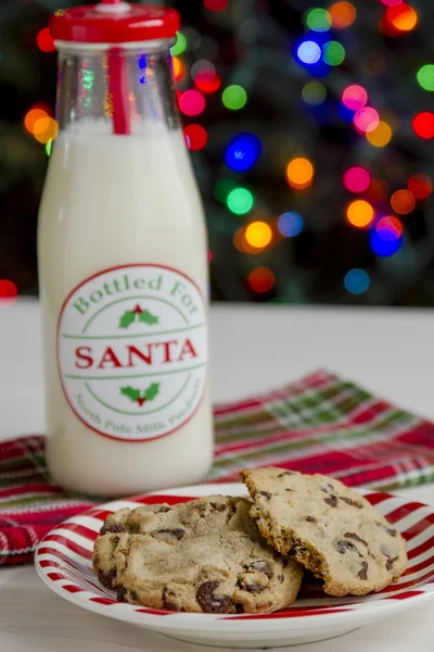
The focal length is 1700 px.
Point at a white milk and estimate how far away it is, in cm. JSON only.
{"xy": [123, 313], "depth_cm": 65.9}
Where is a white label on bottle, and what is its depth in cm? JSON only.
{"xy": [133, 350], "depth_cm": 66.4}
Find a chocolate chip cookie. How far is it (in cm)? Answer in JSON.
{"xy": [194, 559], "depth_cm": 55.2}
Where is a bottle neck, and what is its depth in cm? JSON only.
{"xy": [116, 89], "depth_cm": 65.9}
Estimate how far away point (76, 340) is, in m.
0.663
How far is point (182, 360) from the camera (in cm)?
67.3
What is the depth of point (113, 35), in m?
0.645
